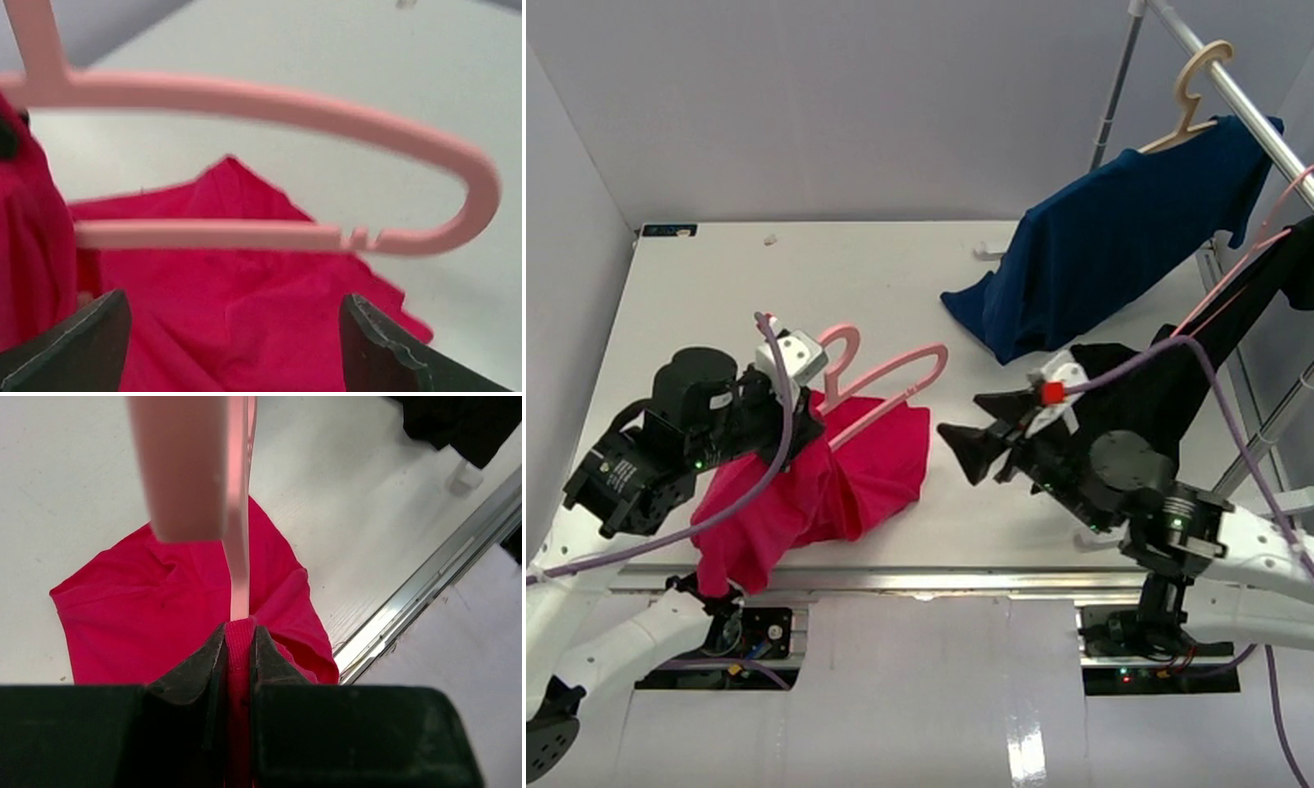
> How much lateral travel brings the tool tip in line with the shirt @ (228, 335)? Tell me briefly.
Approximately 1.6cm to the left.
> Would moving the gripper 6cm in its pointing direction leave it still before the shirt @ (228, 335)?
yes
